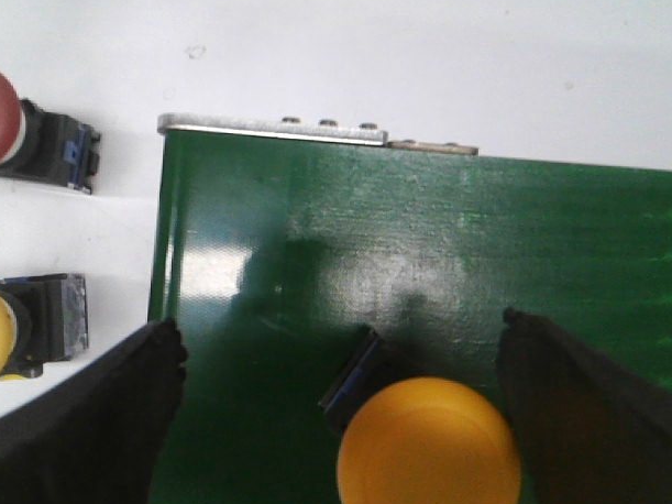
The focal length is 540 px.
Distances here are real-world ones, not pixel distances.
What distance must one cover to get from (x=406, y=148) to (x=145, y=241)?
0.441 feet

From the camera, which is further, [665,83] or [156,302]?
[665,83]

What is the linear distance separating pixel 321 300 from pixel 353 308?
1.1cm

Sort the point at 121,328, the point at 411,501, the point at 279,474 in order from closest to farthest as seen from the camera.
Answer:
the point at 411,501
the point at 279,474
the point at 121,328

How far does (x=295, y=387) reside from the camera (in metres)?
0.188

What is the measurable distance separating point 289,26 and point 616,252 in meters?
0.178

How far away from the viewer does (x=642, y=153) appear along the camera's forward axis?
0.875 feet

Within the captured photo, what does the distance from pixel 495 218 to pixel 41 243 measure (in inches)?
7.93

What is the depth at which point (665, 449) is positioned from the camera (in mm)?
65

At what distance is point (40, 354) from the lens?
21.6 cm

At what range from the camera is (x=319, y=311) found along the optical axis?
0.622 feet

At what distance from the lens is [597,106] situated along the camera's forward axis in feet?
0.873

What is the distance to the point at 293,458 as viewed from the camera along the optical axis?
18.7 centimetres

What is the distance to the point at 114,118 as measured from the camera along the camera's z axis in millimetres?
256

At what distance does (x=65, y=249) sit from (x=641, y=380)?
0.241 meters

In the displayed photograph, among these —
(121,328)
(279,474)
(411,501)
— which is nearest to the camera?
(411,501)

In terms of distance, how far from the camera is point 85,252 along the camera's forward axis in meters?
0.254

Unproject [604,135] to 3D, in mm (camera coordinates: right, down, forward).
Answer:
(132, -57, 266)

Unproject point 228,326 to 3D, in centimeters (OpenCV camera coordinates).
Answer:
(-3.7, 2.6, 18.8)

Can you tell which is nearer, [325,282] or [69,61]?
[325,282]

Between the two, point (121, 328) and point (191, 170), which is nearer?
point (191, 170)

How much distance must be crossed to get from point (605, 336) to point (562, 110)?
12.4cm

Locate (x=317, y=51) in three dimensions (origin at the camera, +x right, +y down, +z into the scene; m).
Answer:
(-0.009, -0.098, 0.262)
